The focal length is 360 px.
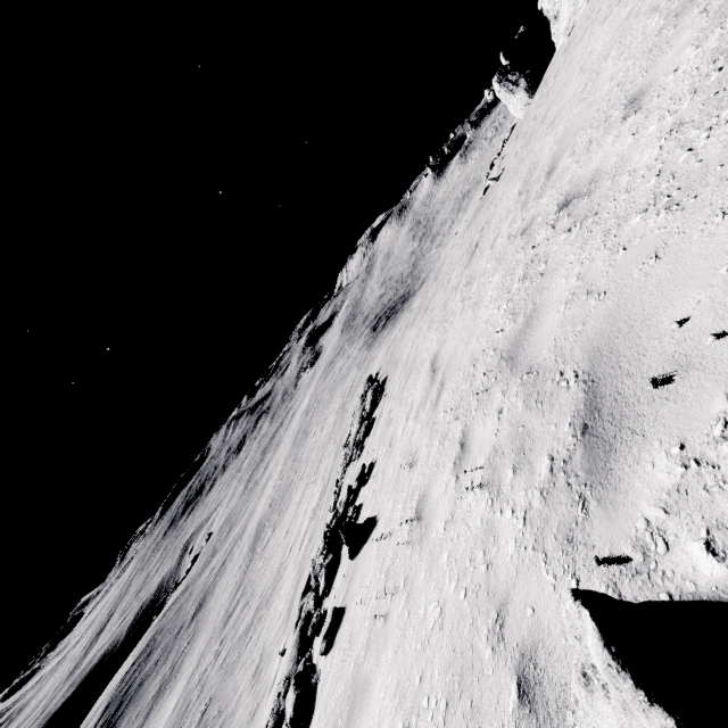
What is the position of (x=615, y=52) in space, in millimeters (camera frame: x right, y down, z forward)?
(4053, -5005, 5855)

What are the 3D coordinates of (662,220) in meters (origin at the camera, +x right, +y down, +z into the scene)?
(1.95, -0.94, 2.38)

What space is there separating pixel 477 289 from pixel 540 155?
3549mm

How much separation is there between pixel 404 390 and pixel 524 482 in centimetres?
755

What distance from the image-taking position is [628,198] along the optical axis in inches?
117

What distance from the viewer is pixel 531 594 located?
2047mm

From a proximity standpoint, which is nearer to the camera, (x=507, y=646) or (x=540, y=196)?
(x=507, y=646)

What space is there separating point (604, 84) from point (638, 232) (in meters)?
4.85

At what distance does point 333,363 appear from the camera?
232ft

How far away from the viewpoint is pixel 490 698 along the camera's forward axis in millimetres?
2012

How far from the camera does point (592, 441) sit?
2.10 metres

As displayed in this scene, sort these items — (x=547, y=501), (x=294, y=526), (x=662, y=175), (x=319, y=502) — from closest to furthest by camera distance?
(x=547, y=501)
(x=662, y=175)
(x=319, y=502)
(x=294, y=526)

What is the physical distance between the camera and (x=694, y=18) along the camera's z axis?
138 inches

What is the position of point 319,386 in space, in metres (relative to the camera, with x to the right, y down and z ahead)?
(-8.32, 4.11, 67.38)

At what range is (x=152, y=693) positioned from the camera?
39719 mm

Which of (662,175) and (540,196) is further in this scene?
(540,196)

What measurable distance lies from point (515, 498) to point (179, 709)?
3559cm

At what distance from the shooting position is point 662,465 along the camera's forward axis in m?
1.61

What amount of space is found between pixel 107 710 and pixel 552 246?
72604 millimetres

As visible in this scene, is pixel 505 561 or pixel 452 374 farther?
pixel 452 374

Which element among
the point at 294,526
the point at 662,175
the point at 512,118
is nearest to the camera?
the point at 662,175

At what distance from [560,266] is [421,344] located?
7.18 meters

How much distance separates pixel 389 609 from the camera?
4133 millimetres
